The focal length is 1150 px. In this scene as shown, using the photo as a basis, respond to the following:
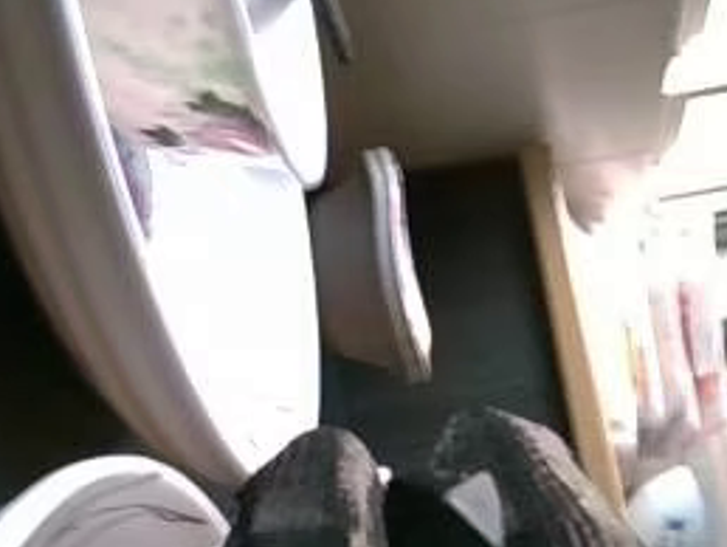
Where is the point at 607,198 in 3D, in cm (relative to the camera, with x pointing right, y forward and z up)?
(21.0, 100.9, 6.3)

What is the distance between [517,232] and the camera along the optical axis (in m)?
0.942

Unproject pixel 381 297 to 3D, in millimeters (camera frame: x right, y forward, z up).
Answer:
(8, 627, -15)

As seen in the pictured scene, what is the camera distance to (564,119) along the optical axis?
0.892 m

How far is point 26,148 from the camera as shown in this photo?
0.205m

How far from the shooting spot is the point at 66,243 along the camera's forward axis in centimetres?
20.8

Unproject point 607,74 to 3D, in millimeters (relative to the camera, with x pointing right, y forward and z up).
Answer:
(176, 855, 143)

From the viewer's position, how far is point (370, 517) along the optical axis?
7.7 centimetres

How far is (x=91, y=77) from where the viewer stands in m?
0.197

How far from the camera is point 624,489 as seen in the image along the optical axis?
0.981 meters

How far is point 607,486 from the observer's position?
88.9 centimetres

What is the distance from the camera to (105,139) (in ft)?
0.653
